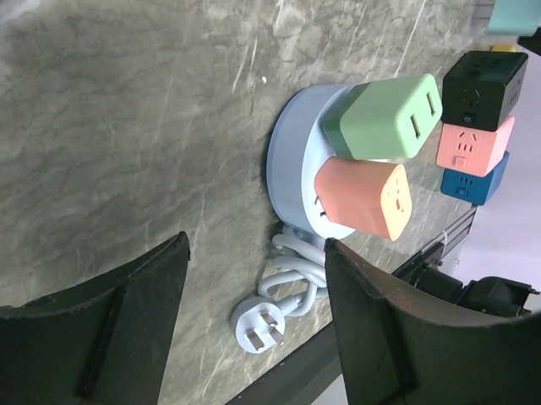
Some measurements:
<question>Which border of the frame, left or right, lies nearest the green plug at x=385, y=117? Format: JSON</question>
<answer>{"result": "right"}</answer>
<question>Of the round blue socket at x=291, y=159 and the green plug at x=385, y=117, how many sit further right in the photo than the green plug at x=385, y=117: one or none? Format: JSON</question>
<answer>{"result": "none"}</answer>
